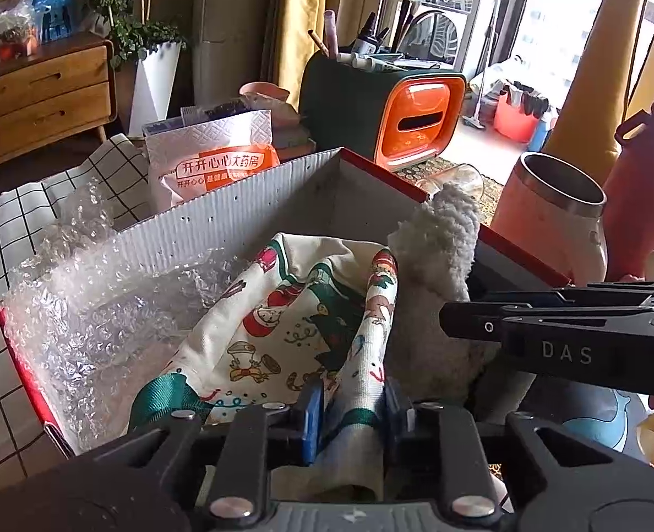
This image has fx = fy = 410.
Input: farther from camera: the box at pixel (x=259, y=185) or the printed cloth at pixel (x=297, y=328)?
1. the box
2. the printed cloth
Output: 1
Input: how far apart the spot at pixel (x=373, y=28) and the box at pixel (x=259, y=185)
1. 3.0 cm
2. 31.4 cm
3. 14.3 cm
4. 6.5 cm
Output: 2
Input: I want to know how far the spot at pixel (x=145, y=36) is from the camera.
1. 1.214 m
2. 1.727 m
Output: 1
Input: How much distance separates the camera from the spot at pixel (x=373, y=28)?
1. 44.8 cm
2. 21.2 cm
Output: 1
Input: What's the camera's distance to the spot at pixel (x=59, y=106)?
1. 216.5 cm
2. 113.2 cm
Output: 2
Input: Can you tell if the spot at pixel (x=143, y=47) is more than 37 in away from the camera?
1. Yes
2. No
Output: 1
